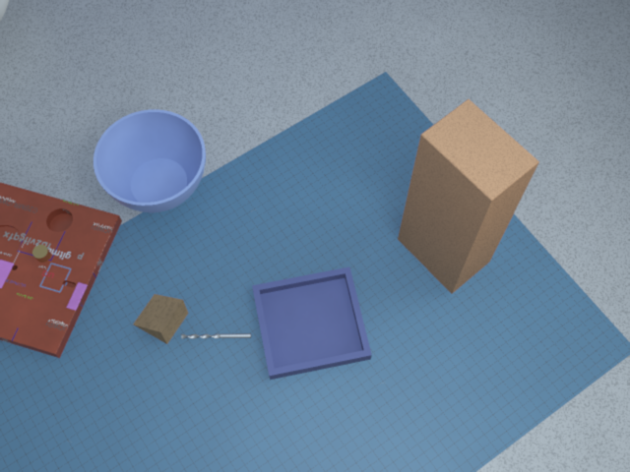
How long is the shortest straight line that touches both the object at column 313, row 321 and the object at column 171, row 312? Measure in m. 0.07
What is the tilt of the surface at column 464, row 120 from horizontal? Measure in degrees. 0
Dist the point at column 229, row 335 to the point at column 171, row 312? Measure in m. 0.07
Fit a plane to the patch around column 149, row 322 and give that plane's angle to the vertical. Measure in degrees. 48
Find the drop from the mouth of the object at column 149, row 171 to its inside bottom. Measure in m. 0.06
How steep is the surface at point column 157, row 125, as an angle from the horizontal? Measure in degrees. 73
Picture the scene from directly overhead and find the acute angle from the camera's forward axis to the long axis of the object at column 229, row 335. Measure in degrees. 89
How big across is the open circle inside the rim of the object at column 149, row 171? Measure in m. 0.12
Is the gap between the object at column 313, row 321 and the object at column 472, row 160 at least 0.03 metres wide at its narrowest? Yes.
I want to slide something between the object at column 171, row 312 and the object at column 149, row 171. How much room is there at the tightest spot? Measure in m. 0.09
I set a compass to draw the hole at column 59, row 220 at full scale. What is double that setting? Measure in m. 0.03
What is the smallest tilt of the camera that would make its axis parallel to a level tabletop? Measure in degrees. 64
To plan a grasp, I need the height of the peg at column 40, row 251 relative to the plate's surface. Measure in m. 0.01
